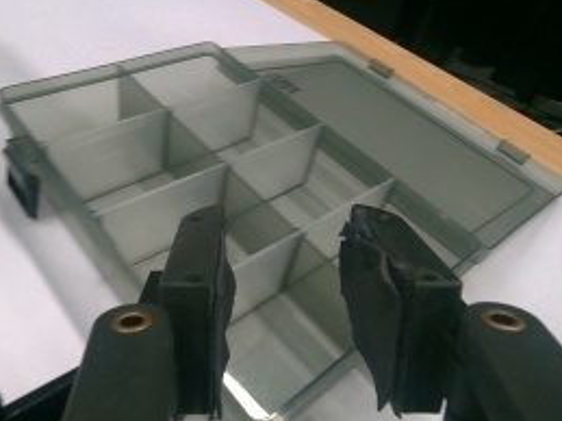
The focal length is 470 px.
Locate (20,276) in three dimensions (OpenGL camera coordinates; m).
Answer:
(-0.113, -0.029, -0.195)

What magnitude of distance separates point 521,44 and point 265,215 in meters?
1.999

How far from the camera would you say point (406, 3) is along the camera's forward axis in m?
1.448

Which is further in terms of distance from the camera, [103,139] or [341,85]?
[341,85]

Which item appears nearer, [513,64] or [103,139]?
[103,139]

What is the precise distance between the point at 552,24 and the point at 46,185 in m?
2.018

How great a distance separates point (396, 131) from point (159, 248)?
190 millimetres

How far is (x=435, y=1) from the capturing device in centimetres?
139.7

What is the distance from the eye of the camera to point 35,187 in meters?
0.203

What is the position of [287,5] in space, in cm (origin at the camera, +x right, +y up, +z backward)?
(0.6, 21.9, -50.7)

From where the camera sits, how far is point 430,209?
214mm

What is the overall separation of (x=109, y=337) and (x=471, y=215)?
255 mm

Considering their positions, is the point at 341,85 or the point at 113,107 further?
the point at 341,85

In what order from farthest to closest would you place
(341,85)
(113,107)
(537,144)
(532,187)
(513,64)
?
(513,64)
(537,144)
(341,85)
(532,187)
(113,107)

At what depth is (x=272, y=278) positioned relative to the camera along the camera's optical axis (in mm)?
199

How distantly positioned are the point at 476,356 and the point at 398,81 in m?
0.336

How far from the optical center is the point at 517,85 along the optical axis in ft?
6.335

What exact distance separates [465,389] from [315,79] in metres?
0.308

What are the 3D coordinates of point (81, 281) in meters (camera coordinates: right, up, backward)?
(-0.088, -0.031, -0.200)

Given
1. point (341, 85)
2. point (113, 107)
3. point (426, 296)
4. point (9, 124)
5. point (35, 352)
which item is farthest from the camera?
point (341, 85)

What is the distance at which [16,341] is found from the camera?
0.175 metres

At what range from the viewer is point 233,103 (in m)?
0.263

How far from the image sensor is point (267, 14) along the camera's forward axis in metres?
0.434
